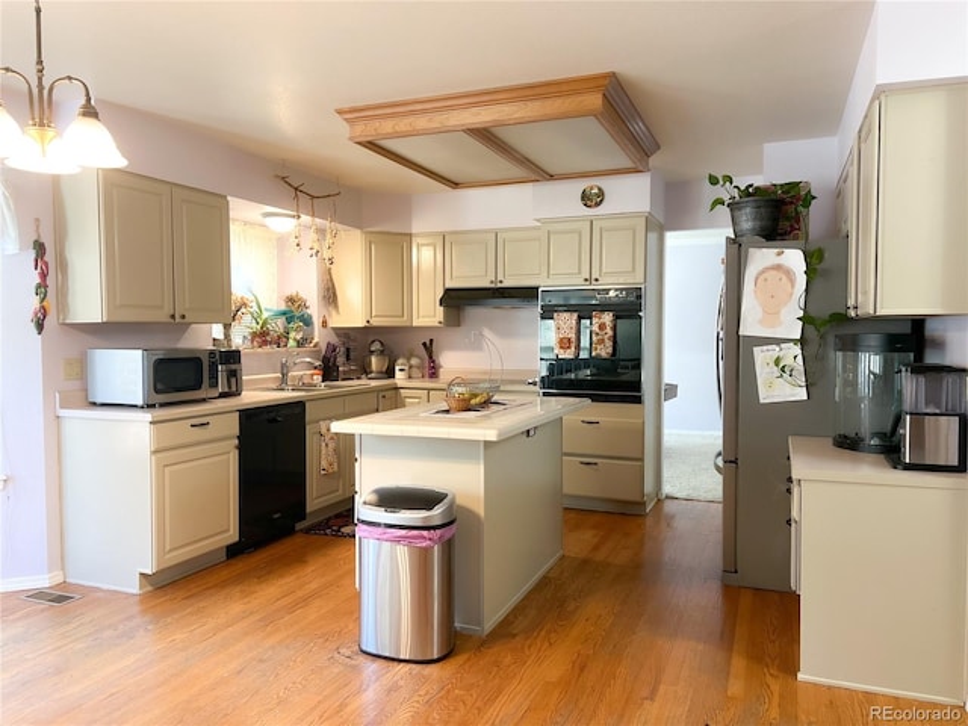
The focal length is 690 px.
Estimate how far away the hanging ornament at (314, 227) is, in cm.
443.4
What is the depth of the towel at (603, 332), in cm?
496.5
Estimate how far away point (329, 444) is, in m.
4.68
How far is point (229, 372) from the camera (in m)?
4.13
